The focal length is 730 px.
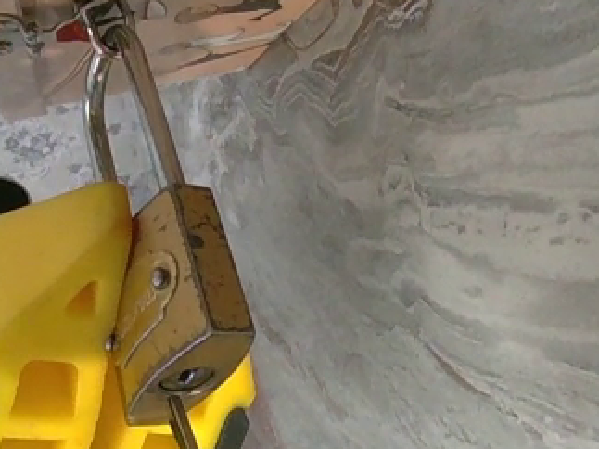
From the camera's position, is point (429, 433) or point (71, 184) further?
point (71, 184)

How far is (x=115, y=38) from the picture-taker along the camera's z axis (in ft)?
0.439

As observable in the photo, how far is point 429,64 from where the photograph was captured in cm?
14.1

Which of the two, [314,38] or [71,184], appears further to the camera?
[71,184]

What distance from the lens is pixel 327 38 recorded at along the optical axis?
0.608 ft

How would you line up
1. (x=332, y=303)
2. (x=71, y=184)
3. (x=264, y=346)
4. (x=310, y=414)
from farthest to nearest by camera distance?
1. (x=71, y=184)
2. (x=264, y=346)
3. (x=310, y=414)
4. (x=332, y=303)

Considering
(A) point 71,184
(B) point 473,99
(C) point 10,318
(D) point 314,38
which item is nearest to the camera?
(C) point 10,318

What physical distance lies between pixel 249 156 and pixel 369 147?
112 millimetres

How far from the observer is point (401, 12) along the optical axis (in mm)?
148

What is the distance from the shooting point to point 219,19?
0.175 metres

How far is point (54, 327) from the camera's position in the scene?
0.106 meters

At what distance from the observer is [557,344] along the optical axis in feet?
0.397

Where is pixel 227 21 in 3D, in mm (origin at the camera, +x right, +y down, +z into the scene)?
(-18, -49, 177)

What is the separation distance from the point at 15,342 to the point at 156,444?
0.109 feet

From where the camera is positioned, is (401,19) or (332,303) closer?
(401,19)

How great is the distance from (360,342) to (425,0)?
10.3cm

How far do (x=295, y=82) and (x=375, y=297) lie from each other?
0.068m

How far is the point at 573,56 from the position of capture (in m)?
0.105

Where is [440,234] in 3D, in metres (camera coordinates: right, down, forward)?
(0.028, 0.002, 0.151)

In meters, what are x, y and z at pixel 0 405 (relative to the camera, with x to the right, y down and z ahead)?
(-0.045, 0.027, 0.103)

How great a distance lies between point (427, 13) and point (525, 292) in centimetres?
5.4

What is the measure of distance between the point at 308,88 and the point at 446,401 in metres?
0.093

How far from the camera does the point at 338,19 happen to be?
0.177 m
